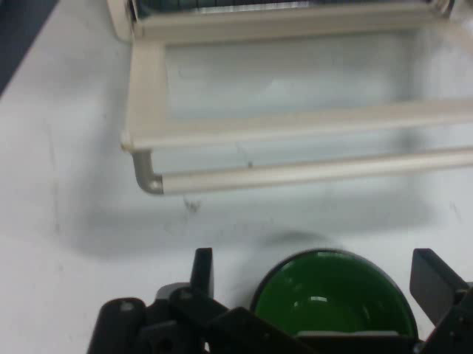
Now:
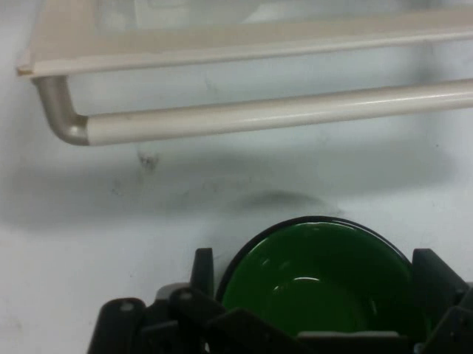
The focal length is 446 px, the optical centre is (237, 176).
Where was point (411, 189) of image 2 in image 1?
[398, 230]
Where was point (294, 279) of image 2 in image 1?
[308, 298]
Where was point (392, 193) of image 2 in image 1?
[384, 233]
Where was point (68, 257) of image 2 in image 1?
[131, 280]
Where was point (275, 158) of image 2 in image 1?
[290, 204]
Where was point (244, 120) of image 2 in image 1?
[272, 177]
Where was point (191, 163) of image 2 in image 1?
[225, 207]
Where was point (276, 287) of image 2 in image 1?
[296, 304]
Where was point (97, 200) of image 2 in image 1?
[152, 237]
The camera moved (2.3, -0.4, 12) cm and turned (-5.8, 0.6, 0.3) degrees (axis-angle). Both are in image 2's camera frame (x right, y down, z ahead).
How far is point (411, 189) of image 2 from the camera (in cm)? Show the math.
Same point in image 1: (398, 230)
Lens distortion: small
Without the rotation = (398, 230) rotated by (5.8, -0.6, -0.3) degrees = (392, 184)
Disparity in x = 392 - 411 = -19 px
Pixels from centre = 392 - 237 = 155 px
Depth = (focal length * move right - pixels from centre * move ahead) / disparity = (446 * 2.3 - 155 * 12) / (-19) = (1025.8 - 1860) / (-19) = -834.2 / (-19) = 43.9 cm
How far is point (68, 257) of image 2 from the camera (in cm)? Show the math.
Same point in image 1: (131, 280)
Lens distortion: small
Without the rotation = (131, 280) rotated by (5.8, -0.6, -0.3) degrees = (128, 234)
Disparity in x = 128 - 68 = 60 px
Pixels from centre = 128 - 237 = -109 px
Depth = (focal length * move right - pixels from centre * move ahead) / disparity = (446 * 2.3 - (-109) * 12) / 60 = (1025.8 - (-1308)) / 60 = 2333.8 / 60 = 38.9 cm
